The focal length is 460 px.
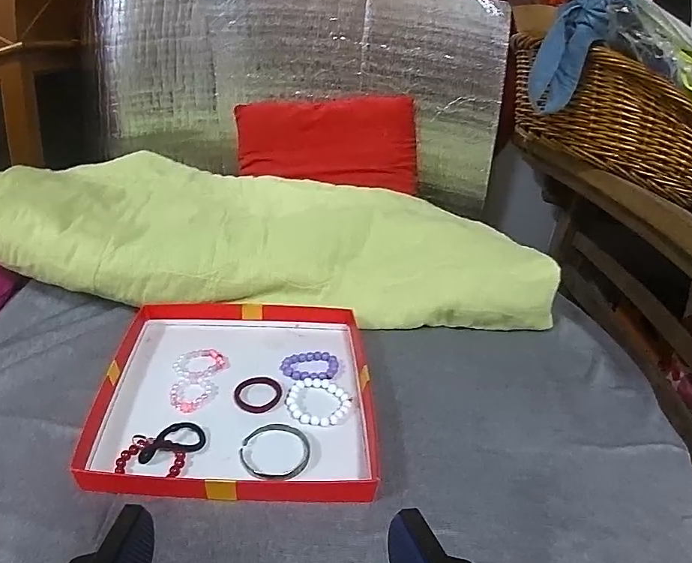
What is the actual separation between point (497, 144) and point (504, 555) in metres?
1.00

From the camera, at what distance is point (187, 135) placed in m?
1.08

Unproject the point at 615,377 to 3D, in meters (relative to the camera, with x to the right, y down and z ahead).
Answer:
(0.396, 0.111, 0.579)

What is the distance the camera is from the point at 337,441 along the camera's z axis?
0.41 metres

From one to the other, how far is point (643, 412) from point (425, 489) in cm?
37.6

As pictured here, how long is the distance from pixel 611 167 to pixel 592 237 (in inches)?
17.18

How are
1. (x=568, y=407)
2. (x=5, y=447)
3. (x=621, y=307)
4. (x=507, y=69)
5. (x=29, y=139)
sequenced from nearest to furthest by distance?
(x=5, y=447)
(x=568, y=407)
(x=29, y=139)
(x=507, y=69)
(x=621, y=307)

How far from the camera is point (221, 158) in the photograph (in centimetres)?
111.9

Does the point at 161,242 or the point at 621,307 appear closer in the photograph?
the point at 161,242

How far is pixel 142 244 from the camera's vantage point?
556 mm

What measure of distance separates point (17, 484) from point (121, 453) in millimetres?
110

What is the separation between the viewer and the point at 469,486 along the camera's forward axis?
1.261ft

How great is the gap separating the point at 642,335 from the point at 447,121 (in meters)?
0.72

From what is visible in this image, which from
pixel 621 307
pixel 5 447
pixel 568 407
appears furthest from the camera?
pixel 621 307

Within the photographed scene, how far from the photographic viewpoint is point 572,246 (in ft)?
3.83

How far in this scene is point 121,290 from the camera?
21.37 inches

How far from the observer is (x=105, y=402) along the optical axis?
15.98 inches

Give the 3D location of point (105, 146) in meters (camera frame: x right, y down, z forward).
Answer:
(-0.605, -0.391, 1.069)

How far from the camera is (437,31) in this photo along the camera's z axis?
96.5 centimetres

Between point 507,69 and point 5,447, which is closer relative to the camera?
point 5,447

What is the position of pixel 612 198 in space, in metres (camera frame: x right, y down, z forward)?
(0.452, -0.164, 0.683)

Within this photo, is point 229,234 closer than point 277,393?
No

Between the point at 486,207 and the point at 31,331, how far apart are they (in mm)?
1083
